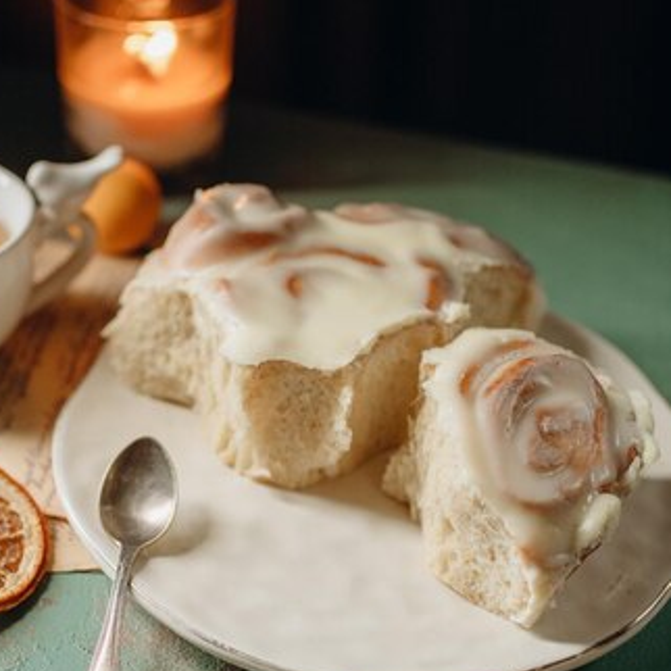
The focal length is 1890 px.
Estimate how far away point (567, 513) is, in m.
0.533
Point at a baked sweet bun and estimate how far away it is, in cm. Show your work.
Pixel: (307, 324)
Edges: (115, 357), (532, 282)
Size in the image = √((532 - 115)² + (357 - 282)²) = 424 px
Actual size ≈ 13.3 cm
Distance from the camera = focal length × actual size / size in the image = 1890 × 13.3 / 424 = 59.3 cm
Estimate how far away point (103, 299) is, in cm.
68.3
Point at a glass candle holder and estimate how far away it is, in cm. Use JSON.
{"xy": [144, 57], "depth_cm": 71.9}
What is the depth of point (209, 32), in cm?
72.1
